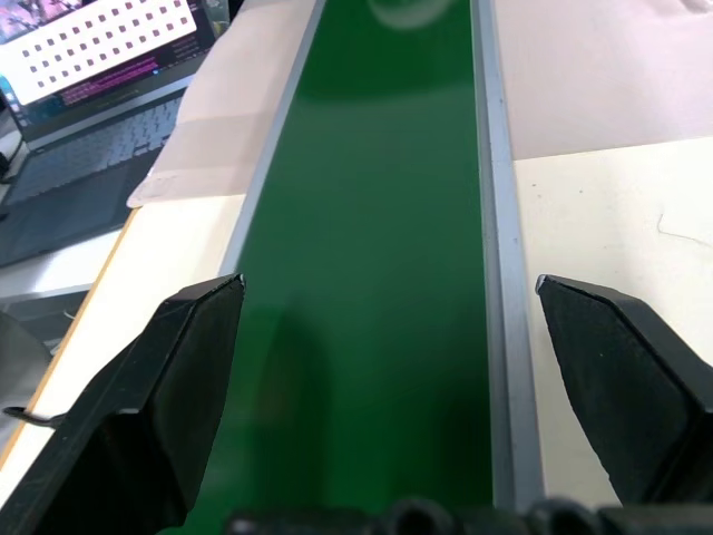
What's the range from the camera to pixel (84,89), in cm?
around 59.9 centimetres
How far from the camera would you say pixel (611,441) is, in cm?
around 7.6 centimetres
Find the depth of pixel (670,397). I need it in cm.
around 6.2 centimetres
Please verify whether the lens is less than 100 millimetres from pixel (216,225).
no
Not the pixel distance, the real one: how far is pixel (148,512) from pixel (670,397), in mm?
around 78 millimetres
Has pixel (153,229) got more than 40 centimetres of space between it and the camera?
no
